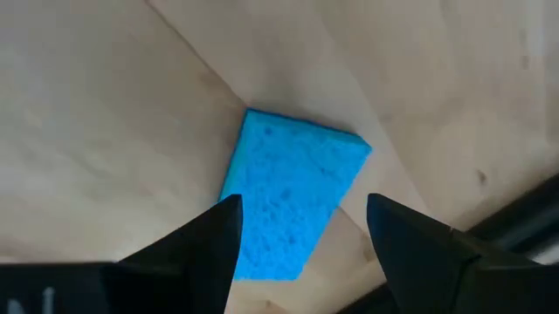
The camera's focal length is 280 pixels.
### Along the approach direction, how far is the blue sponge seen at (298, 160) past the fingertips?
Around 2.7 centimetres forward.

